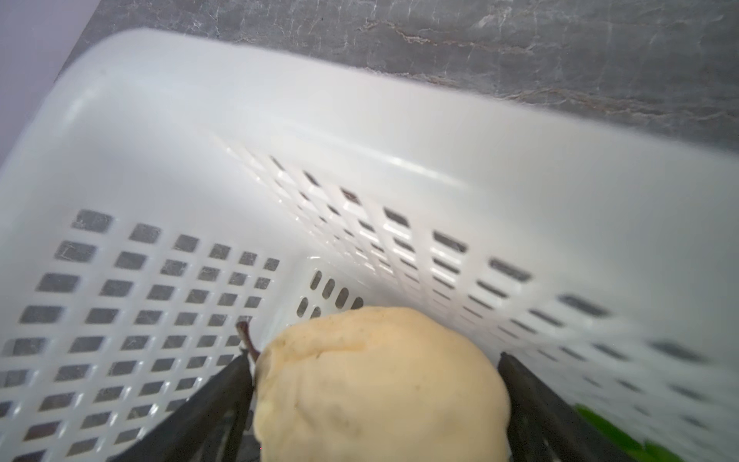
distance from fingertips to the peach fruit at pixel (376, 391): 0.03 m
